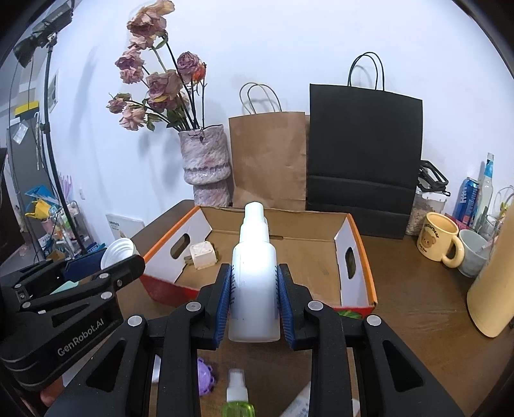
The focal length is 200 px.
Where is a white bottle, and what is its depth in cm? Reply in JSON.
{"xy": [254, 320], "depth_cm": 9.2}
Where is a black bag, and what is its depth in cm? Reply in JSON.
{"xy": [366, 135], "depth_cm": 32.2}
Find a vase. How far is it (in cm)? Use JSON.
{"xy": [204, 149], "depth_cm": 45.5}
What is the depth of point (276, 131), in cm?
43.3
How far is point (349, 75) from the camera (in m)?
0.34
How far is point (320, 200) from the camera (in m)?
0.42
